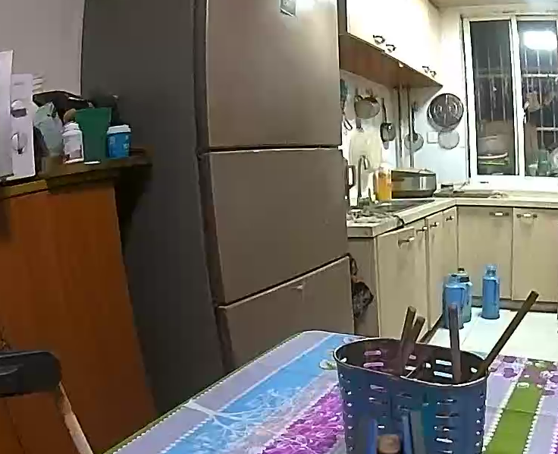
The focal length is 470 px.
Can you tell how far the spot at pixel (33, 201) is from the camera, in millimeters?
Roughly 926mm from the viewpoint.

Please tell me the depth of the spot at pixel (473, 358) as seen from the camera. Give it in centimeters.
Its depth is about 38.9cm.

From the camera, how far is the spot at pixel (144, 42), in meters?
1.142m from the camera.

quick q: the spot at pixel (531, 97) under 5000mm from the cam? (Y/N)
Y

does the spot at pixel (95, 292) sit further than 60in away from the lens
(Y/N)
N

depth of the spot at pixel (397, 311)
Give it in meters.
Roughly 2.101m from the viewpoint.

